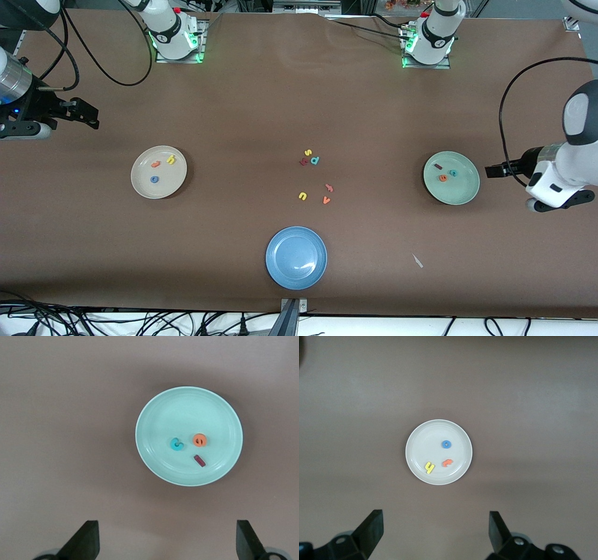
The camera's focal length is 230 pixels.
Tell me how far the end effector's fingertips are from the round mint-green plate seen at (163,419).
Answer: About 292 millimetres
